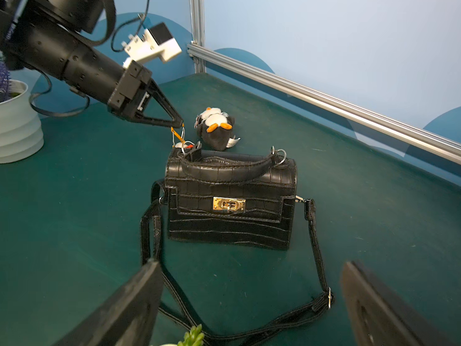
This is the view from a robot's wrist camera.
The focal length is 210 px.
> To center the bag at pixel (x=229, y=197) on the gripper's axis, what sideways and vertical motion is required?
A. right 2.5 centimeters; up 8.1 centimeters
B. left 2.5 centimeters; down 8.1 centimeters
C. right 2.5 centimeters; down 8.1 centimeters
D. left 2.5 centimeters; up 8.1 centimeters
B.
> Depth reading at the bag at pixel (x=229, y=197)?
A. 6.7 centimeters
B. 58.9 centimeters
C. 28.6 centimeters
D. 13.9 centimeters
C.
